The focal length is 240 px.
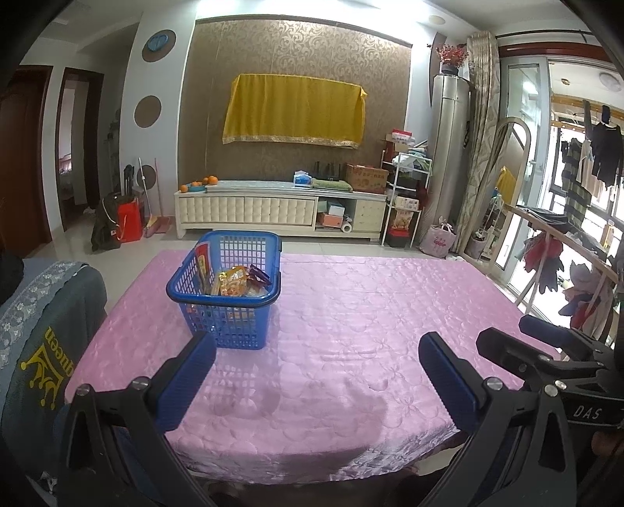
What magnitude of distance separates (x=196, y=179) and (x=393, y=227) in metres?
1.798

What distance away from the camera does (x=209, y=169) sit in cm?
184.8

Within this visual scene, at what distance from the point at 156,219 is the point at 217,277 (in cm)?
188.3

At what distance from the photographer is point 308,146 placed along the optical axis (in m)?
1.893

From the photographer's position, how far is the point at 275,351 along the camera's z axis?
39.4 centimetres

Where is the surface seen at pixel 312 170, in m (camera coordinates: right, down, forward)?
(-0.030, -0.819, 2.007)

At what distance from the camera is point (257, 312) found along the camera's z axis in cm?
33.8

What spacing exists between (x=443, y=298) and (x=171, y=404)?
67.4 cm

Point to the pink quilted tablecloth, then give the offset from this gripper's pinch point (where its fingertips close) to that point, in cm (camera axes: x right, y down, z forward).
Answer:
(371, 312), offset (12.3, 7.6, 38.8)

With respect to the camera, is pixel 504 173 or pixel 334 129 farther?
pixel 504 173

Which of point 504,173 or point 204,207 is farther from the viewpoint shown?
point 504,173

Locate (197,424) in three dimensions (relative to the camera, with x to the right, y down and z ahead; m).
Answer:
(-0.164, 0.222, 0.244)

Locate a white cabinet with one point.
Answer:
(249, 211)

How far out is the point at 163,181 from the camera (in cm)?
175.3

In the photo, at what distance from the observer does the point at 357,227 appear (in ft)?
6.448

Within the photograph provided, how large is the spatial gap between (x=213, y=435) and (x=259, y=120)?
2.003m

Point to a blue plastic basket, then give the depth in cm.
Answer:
(231,307), 30.7 cm

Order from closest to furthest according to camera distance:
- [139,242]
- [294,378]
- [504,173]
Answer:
[294,378] → [139,242] → [504,173]

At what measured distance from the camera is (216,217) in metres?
1.713

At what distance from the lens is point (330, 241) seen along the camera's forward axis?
195.1 cm
